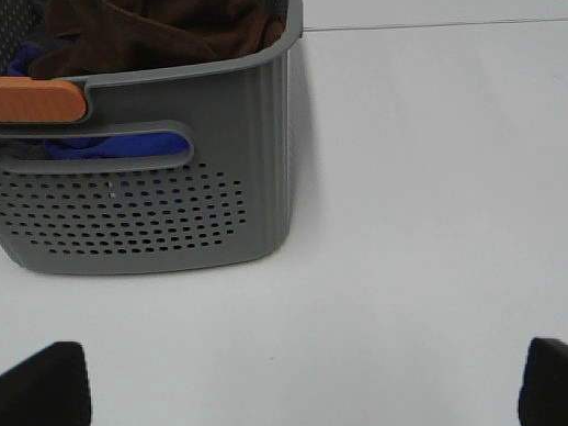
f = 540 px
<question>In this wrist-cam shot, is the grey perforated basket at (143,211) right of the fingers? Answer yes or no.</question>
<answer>No</answer>
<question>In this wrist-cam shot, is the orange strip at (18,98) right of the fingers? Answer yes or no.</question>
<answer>No</answer>
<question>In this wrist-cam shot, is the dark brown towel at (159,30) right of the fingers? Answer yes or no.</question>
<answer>No</answer>
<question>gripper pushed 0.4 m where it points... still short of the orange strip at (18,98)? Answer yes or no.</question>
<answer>No</answer>
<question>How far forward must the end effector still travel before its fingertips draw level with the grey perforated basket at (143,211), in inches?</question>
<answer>Still 10.0 in.</answer>
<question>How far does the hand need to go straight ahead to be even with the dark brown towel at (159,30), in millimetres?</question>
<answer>358 mm ahead.</answer>
